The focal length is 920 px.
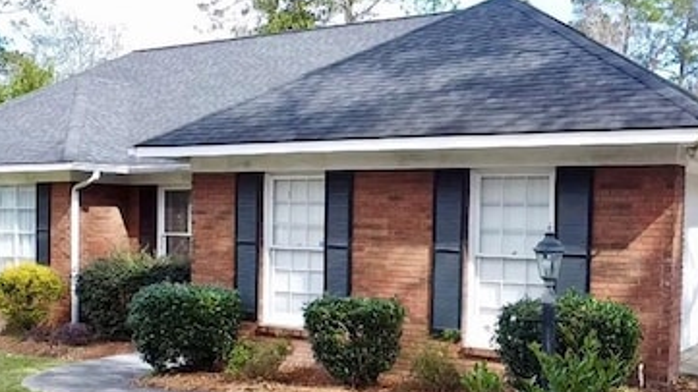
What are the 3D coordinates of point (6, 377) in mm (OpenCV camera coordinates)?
(-4416, 2341, 11513)

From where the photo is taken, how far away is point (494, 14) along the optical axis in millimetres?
13929

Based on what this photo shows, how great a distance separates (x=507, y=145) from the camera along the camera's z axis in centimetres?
1001

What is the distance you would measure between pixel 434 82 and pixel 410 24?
21.1ft

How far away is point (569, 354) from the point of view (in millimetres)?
3823

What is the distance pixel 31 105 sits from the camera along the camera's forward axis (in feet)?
61.4

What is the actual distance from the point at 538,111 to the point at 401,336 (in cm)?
306

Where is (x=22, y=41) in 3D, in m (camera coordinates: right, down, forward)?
(-16.21, -7.67, 45.14)

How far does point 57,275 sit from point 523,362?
8.91 m

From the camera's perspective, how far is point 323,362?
1056cm

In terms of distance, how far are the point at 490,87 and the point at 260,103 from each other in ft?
11.5

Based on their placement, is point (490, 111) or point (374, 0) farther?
point (374, 0)

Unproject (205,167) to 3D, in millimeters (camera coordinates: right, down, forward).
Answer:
(-2007, -406, 12790)

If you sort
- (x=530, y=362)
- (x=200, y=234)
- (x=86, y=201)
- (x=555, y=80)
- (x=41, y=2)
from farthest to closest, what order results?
(x=41, y=2), (x=86, y=201), (x=200, y=234), (x=555, y=80), (x=530, y=362)

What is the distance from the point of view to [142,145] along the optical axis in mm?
12728

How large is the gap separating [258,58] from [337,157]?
840cm

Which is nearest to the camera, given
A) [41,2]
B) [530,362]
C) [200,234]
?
[530,362]

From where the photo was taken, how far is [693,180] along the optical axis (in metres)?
11.5

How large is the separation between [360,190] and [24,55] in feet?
122

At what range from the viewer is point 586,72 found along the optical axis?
11.0 m

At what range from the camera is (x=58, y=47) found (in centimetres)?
4627

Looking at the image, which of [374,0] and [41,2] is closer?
[374,0]

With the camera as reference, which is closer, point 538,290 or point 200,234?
point 538,290
